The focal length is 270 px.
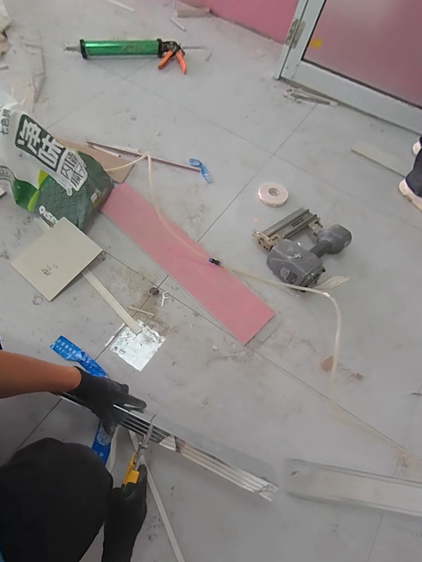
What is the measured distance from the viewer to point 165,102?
49.28 inches

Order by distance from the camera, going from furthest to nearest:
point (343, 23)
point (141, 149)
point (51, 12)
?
point (51, 12), point (343, 23), point (141, 149)

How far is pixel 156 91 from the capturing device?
1278 millimetres

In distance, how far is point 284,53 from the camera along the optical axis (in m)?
1.35

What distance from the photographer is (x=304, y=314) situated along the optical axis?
87.1cm

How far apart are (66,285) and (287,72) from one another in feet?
4.38

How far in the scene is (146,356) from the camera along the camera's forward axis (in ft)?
2.33

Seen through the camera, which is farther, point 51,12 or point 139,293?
point 51,12

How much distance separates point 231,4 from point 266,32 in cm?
21.4

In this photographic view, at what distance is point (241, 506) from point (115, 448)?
319mm

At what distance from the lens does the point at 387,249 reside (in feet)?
3.31

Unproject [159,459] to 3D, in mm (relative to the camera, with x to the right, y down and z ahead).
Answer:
(-123, 424, 579)

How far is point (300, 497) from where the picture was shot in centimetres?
59.8

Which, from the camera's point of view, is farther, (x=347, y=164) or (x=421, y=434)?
(x=347, y=164)

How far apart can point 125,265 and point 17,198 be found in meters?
0.40

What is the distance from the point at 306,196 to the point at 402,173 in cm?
39.8

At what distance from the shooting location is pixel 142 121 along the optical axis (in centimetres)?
118.7

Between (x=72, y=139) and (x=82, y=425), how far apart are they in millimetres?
1014

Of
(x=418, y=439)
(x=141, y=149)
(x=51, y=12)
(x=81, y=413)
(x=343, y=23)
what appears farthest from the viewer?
(x=51, y=12)

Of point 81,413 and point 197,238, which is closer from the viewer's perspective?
point 81,413

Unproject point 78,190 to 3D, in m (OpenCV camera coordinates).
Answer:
(-0.424, -0.277, 0.860)

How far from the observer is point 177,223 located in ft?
3.16

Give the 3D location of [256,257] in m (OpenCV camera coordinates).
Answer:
(0.142, -0.068, 0.947)
